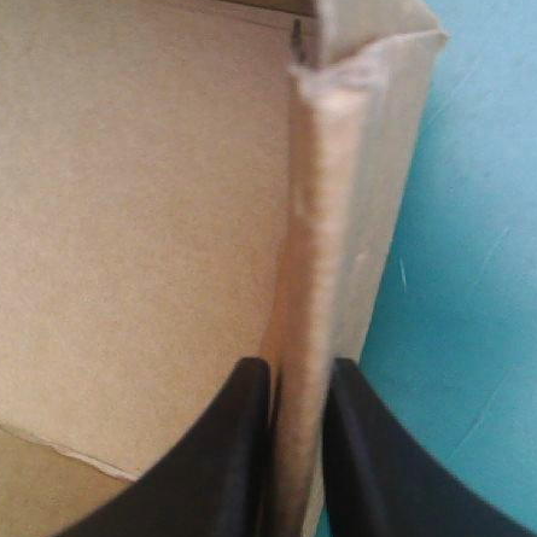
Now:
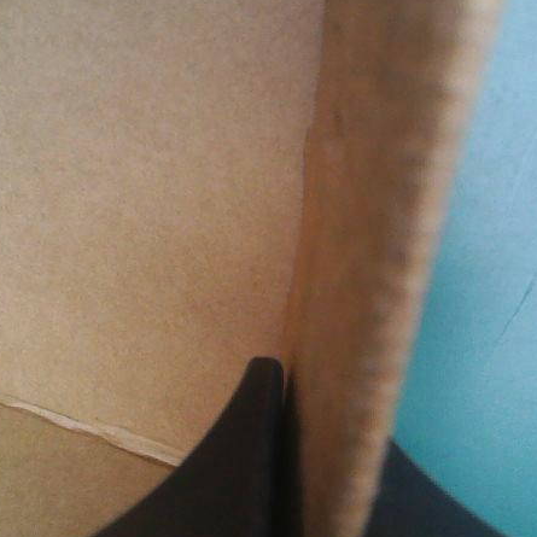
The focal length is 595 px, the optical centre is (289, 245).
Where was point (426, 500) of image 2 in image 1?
on the gripper
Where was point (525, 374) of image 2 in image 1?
hidden
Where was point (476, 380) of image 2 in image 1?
hidden
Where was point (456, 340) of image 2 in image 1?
hidden
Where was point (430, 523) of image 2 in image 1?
on the gripper
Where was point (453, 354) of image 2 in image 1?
hidden
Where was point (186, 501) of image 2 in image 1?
on the gripper
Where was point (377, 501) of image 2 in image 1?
on the gripper
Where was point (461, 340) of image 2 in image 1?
hidden
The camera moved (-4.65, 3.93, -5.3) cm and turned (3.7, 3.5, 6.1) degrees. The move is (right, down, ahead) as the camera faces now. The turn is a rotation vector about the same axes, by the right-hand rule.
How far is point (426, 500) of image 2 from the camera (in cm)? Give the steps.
Same point in image 1: it moves with the camera, so can't triangulate
Depth by eye ≈ 7.3 cm
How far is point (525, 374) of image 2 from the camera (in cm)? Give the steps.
Same point in image 1: hidden, so can't triangulate
Depth by eye ≈ 25.1 cm
